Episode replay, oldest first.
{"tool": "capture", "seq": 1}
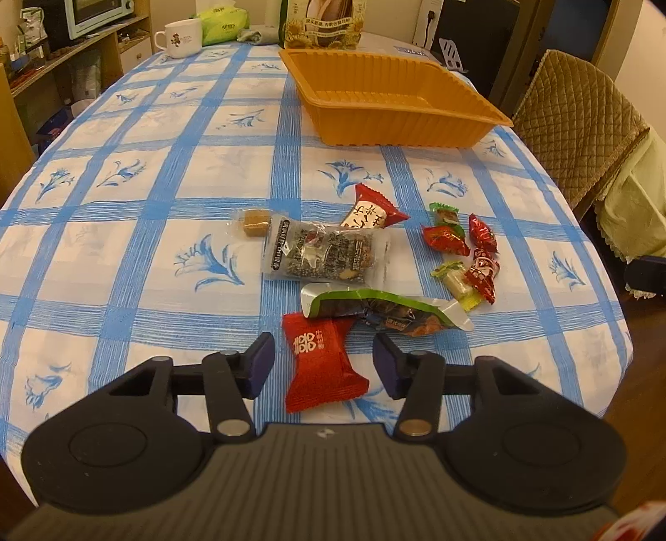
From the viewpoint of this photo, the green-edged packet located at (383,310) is 19 cm away.
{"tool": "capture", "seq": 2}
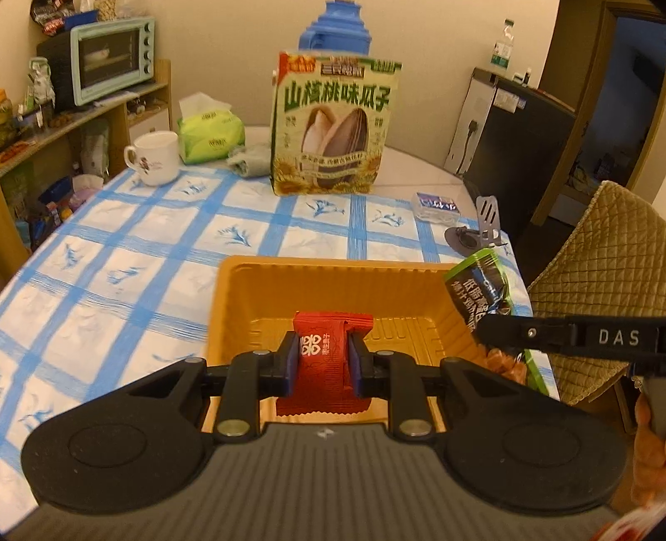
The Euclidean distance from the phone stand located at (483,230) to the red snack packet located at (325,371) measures 41 cm.
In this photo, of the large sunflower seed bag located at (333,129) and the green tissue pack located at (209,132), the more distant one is the green tissue pack.
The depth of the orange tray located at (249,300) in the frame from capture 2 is 31 cm.
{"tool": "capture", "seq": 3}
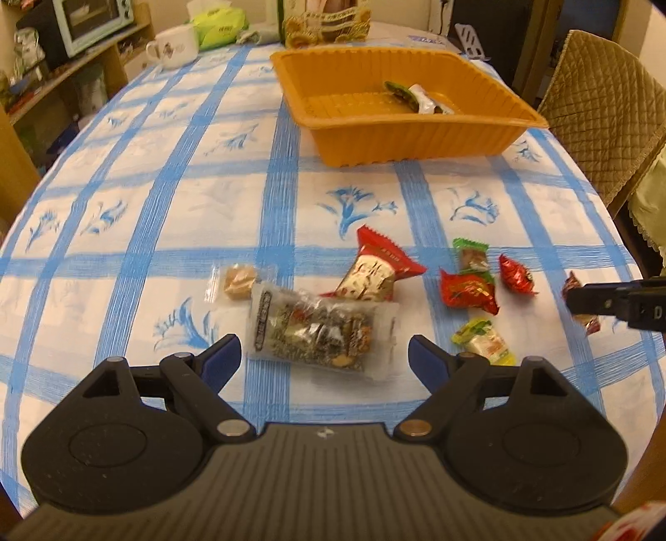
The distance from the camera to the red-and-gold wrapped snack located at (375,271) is 18 cm.
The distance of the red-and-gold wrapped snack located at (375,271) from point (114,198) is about 28 cm.
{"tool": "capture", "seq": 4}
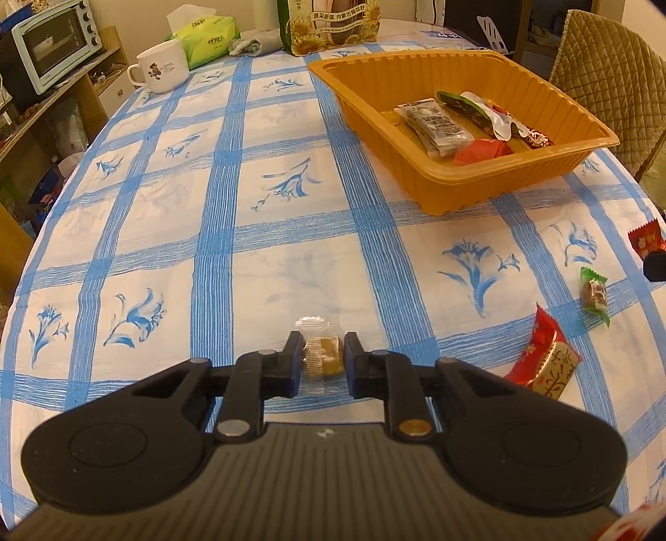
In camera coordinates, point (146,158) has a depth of 31 cm.
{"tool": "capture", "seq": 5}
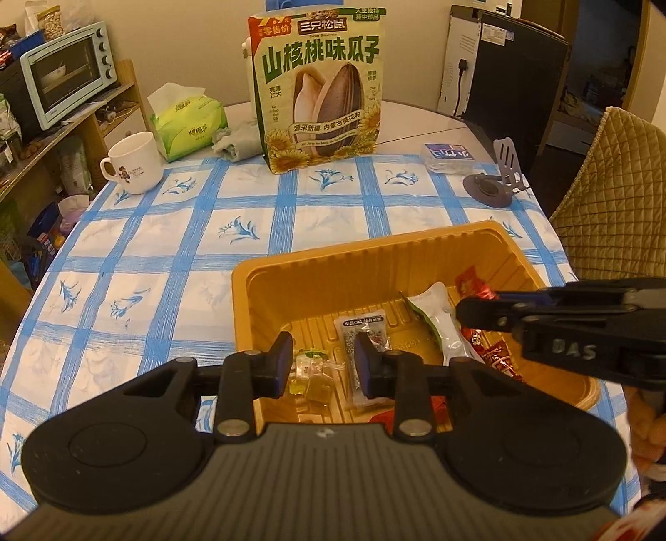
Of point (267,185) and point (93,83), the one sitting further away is point (93,83).
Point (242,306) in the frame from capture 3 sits 20 cm from the camera.
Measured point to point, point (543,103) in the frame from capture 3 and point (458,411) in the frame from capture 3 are 106 cm apart.
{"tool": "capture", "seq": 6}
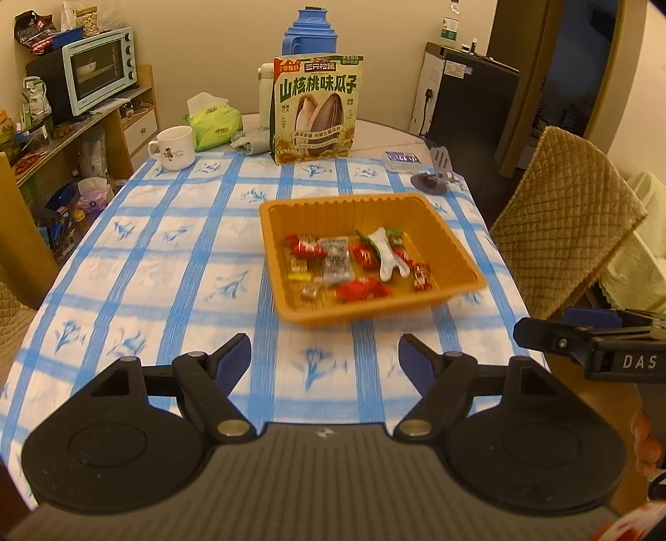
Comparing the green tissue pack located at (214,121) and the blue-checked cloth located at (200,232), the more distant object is the green tissue pack.
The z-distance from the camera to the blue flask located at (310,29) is 56 cm.
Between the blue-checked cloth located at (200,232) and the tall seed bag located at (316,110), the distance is 35 cm.
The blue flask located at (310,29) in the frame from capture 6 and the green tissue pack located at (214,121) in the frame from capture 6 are 32 cm apart.
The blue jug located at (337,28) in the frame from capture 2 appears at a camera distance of 44 cm.
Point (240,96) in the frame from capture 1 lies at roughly 39 cm from the camera.
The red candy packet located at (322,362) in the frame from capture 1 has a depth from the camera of 16 cm.
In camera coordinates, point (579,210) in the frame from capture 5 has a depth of 62 cm.
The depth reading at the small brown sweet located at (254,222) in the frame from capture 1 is 24 cm.
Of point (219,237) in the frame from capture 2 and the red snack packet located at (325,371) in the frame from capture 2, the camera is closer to the red snack packet located at (325,371) in the frame from capture 2.
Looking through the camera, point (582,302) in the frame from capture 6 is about 145 cm away.
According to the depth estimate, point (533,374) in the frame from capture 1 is 19 cm from the camera.
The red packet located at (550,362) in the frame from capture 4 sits 12 cm from the camera.
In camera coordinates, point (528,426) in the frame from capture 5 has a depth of 5 cm.
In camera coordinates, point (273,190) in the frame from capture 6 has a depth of 59 cm.
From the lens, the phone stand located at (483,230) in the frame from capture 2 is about 45 cm away.
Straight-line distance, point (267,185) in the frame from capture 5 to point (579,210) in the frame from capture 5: 79 cm.
